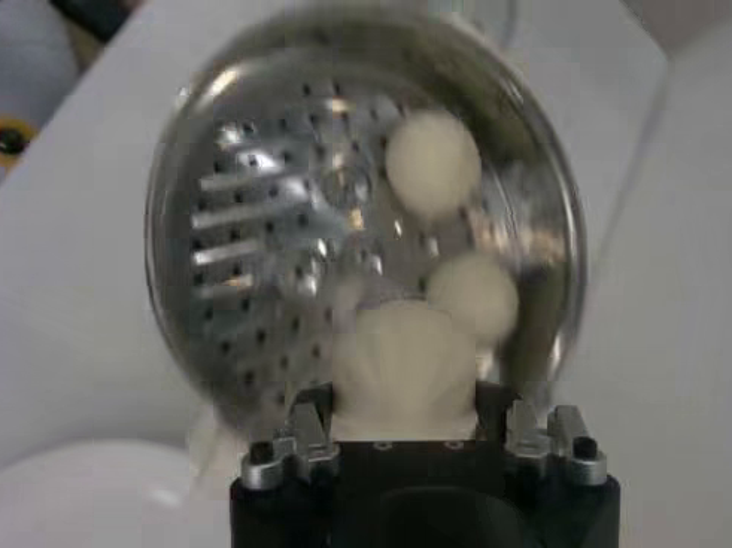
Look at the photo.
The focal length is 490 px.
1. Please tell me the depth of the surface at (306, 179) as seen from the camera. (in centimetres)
35.8 centimetres
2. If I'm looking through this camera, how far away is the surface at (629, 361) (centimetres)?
54.4 centimetres
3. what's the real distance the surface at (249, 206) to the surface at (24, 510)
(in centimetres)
30.5 centimetres
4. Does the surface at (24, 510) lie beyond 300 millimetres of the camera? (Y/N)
Y
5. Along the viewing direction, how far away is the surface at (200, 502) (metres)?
0.437 metres
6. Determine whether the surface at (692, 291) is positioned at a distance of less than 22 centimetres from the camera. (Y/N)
N
